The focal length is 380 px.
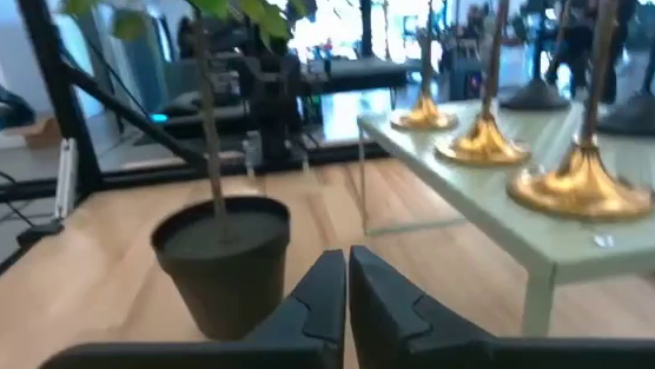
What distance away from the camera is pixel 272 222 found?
0.356 metres

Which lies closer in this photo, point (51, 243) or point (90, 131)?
point (51, 243)

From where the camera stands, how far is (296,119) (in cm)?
74.7

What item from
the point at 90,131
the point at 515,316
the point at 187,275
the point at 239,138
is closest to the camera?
the point at 187,275

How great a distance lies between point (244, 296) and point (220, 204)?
79 millimetres

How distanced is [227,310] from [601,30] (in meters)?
0.306

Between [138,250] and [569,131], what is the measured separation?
1.654 ft

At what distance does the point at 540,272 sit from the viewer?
0.167 meters

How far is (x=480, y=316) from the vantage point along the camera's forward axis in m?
0.345

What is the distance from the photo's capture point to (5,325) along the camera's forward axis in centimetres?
36.6

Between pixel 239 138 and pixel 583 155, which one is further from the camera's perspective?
pixel 239 138

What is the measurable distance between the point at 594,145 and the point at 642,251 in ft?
0.204

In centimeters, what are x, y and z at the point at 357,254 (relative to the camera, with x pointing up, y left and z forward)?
(-1.8, -0.7, 9.7)

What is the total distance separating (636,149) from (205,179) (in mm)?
651

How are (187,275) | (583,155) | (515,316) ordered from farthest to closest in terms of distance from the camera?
(515,316) → (187,275) → (583,155)

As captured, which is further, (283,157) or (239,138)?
(239,138)

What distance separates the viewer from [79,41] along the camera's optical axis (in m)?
0.679

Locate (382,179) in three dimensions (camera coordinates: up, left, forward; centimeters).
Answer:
(0.8, -9.4, 67.3)

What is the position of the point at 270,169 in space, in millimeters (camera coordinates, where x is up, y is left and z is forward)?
(30, 113, 745)

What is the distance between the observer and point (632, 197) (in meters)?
0.196

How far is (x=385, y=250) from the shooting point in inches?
18.10

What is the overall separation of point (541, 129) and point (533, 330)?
0.233 m

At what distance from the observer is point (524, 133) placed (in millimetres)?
341
